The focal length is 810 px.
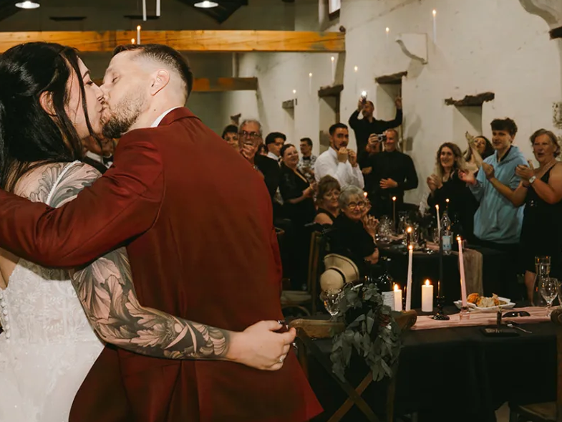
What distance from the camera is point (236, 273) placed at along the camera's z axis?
161cm

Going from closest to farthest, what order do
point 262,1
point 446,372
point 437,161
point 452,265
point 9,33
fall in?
1. point 446,372
2. point 452,265
3. point 437,161
4. point 9,33
5. point 262,1

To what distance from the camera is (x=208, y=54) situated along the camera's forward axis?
790 inches

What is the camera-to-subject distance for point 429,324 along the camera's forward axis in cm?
364

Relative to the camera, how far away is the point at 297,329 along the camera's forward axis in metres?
3.00

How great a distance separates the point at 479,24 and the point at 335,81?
14.9 ft

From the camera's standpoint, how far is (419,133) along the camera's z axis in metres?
10.2

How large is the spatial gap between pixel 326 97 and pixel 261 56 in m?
4.49

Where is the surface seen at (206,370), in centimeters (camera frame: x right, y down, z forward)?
(-14, 31, 156)

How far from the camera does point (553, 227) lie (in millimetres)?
5847

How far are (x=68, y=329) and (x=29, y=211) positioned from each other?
0.32m

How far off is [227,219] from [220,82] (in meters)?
16.4

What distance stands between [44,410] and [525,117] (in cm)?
713

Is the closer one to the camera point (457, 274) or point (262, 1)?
point (457, 274)

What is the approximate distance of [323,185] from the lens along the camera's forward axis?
594 cm

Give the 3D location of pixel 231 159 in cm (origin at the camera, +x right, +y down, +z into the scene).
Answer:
(-10, -11, 166)

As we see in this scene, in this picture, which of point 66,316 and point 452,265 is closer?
point 66,316

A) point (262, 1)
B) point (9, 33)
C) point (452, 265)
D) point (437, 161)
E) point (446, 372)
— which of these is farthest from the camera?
point (262, 1)

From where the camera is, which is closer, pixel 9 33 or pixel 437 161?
pixel 437 161

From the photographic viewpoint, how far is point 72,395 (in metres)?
1.57

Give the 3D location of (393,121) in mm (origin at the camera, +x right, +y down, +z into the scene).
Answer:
(1404, -1129, 10305)

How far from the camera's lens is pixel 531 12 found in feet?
24.2

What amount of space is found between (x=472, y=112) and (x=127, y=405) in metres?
8.28
